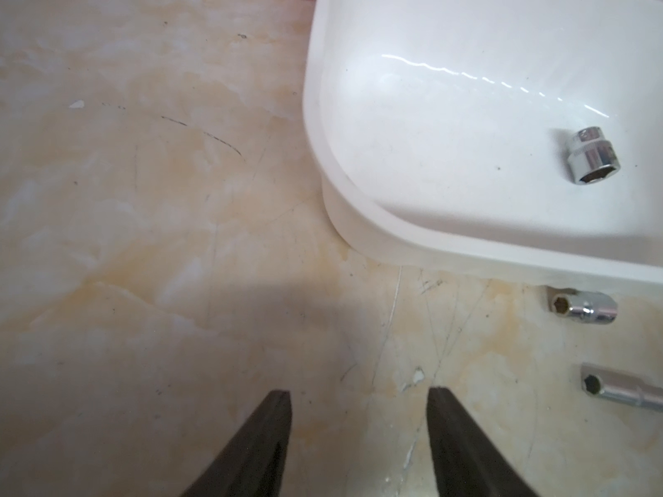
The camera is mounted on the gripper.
In the wrist camera's image, what's the vertical gap between the storage box at [472, 253] and the gripper's pointing direction? A rough figure will do. Reply in plain English.
Relative to where the jaws point in the wrist view, the storage box at [472, 253] is 46 millimetres up.
Is the storage box at [472, 253] beyond where the jaws end up after a 40 millimetres advance along their pointing direction? Answer yes or no.
No
left/right distance from the fingertips to the storage box at [472, 253]
A rough figure will do. Reply in plain English.
With respect to the gripper tips, the lateral displacement of the storage box at [472, 253] is 36 millimetres to the right.
